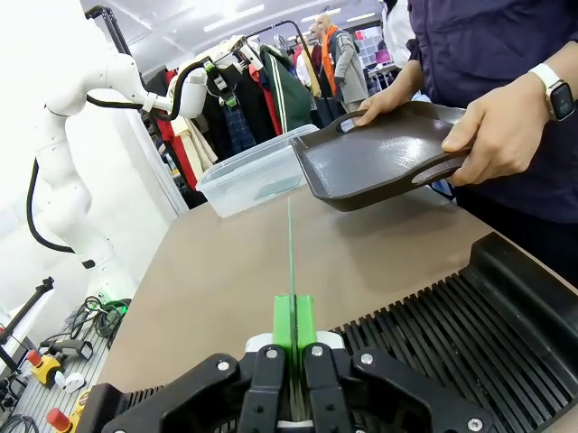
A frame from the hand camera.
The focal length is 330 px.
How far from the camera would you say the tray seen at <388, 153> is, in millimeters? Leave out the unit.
490
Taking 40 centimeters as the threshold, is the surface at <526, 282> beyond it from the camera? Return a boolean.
false
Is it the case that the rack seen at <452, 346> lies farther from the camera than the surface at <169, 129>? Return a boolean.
false
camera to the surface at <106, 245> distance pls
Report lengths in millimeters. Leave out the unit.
868
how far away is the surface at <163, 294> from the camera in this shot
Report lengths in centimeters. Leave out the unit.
56.2
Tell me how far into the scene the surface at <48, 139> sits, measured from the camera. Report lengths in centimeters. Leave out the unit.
69.6
